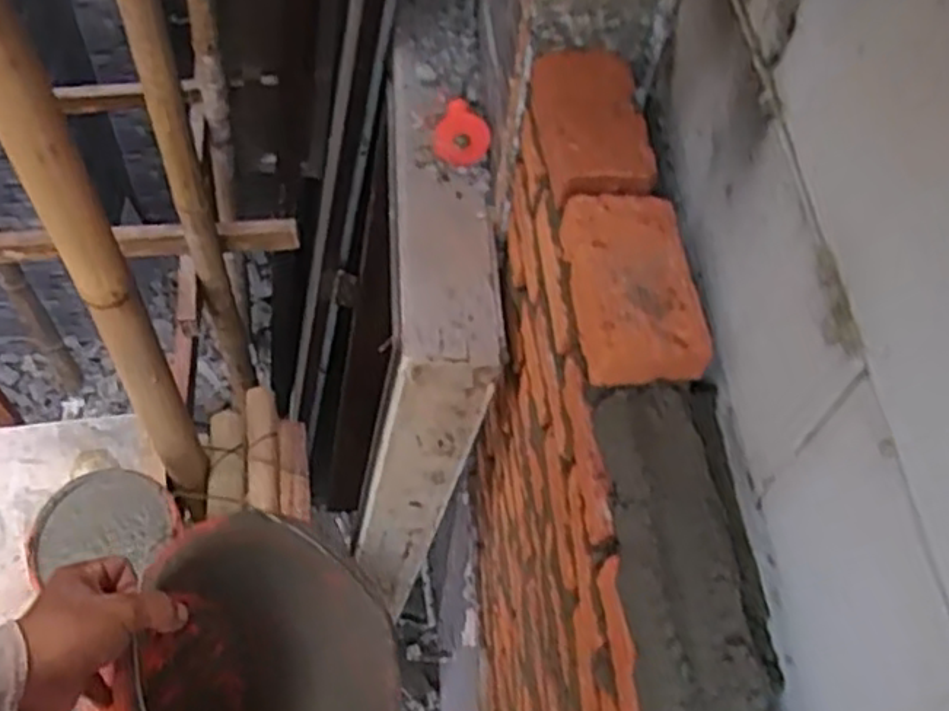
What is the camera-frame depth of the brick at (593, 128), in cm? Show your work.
Edges: (572, 49), (608, 193)
Physical size across the view ~ 16.2 cm
Apparent size = sqrt((608 - 572)**2 + (193 - 49)**2) = 148 px
Focal length ~ 870 px
Depth = focal length * physical size / apparent size = 870 * 16.2 / 148 = 95.2 cm
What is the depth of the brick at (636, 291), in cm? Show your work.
Edges: (618, 194), (652, 384)
Physical size across the view ~ 18.5 cm
Apparent size = sqrt((652 - 618)**2 + (384 - 194)**2) = 193 px
Depth = focal length * physical size / apparent size = 870 * 18.5 / 193 = 83.4 cm
